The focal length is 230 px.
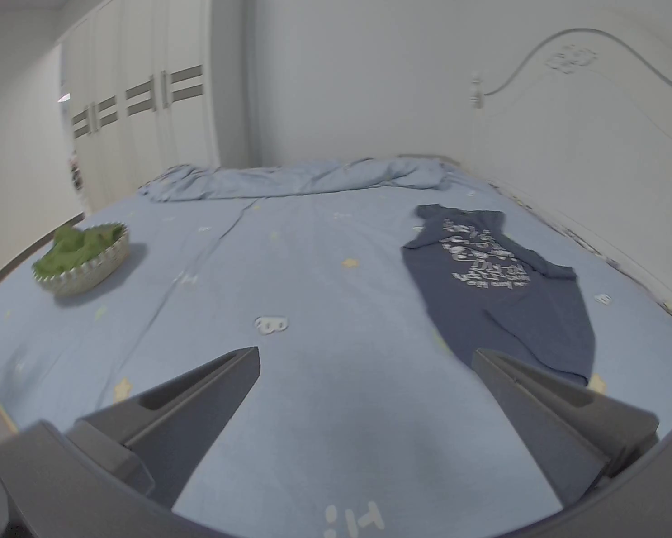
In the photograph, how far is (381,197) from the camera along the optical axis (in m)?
0.788

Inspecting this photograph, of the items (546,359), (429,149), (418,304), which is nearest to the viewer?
(546,359)

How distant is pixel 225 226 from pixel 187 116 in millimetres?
1161

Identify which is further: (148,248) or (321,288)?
(148,248)

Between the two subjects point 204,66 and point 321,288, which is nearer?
point 321,288

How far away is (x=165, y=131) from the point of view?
1205 mm

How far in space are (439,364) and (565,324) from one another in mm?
214

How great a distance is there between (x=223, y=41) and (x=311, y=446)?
1906 millimetres

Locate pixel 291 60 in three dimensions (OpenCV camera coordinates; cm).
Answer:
(-37.4, -149.9, 131.2)

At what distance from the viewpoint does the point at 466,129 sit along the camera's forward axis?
108.2cm

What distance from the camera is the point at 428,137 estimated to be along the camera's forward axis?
157.3 centimetres

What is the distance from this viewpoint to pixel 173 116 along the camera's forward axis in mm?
1146

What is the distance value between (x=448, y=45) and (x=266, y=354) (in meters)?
2.144

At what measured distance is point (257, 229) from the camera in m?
0.598

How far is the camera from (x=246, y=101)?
150.8 centimetres

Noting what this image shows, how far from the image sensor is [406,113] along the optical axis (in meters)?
1.483

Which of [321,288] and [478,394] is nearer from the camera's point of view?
[478,394]

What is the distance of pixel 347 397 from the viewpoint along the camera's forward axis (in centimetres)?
23.6

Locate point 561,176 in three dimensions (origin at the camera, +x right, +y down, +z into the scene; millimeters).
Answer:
(708, -273, 498)

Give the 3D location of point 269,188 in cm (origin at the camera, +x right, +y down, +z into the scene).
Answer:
(-26.3, -30.3, 86.1)

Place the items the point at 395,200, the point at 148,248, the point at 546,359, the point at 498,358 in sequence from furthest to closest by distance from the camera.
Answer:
1. the point at 395,200
2. the point at 148,248
3. the point at 546,359
4. the point at 498,358

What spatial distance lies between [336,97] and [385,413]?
6.162ft

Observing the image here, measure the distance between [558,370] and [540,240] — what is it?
0.425 m
